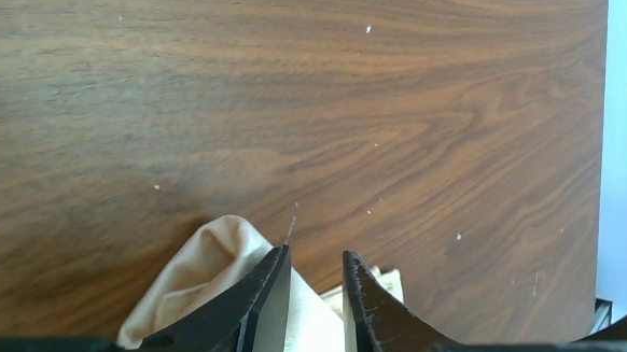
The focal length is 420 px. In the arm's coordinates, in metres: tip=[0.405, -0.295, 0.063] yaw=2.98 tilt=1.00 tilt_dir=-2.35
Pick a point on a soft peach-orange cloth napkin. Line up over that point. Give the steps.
Soft peach-orange cloth napkin: pixel (227, 245)
Going straight down, the gripper lands at: (262, 243)
Gap right in the picture ≈ -0.013 m
Gap up in the picture ≈ 0.000 m
Picture right, in the arm's axes = (cos(yaw), sin(yaw)) = (cos(2.98), sin(2.98)) = (-0.987, 0.161)
Picture up, in the arm's axes = (-sin(yaw), cos(yaw)) = (-0.161, -0.987)
Move = gap right × picture right + gap up × picture up = -0.013 × (-0.987, 0.161) + 0.000 × (-0.161, -0.987) = (0.013, -0.002) m
Goal = tip + move = (0.405, -0.295) + (0.013, -0.002) = (0.418, -0.297) m
Distance to move = √(0.013² + (-0.002)²) = 0.013 m
Already lined up (within 0.02 m)? 0.013 < 0.02, so yes
